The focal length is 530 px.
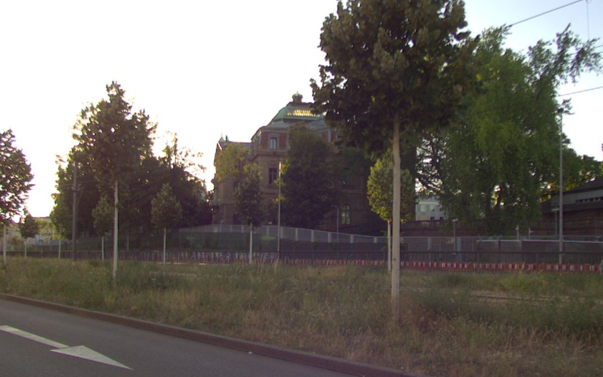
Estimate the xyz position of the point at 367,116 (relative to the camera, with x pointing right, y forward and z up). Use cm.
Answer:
(101, 839, 108)

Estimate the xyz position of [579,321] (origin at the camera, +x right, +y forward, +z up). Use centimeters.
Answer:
(378, 734, -176)

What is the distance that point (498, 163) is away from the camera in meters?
46.5

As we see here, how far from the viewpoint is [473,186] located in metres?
52.7

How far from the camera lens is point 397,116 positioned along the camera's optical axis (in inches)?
342

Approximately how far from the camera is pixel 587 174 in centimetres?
7221

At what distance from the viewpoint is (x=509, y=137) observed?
45758 mm

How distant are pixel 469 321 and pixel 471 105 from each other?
120 inches

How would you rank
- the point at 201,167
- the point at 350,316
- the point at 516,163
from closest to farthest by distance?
the point at 350,316
the point at 516,163
the point at 201,167

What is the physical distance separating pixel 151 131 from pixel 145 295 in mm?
5281

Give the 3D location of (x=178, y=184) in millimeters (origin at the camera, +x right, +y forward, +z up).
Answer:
(-15333, 65121, 470)

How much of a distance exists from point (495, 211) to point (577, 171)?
25412 mm

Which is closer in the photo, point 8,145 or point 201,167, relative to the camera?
point 8,145

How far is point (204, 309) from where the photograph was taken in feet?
33.4

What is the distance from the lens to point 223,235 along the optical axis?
58.4m

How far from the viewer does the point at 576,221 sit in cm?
5700

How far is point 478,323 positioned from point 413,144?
3289mm

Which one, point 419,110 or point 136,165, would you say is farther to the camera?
point 136,165

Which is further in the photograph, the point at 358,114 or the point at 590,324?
the point at 358,114

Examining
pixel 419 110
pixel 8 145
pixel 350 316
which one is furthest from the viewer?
pixel 8 145

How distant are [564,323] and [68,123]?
7718 centimetres

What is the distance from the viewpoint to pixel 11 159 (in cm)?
2173

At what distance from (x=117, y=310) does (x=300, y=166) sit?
52377mm
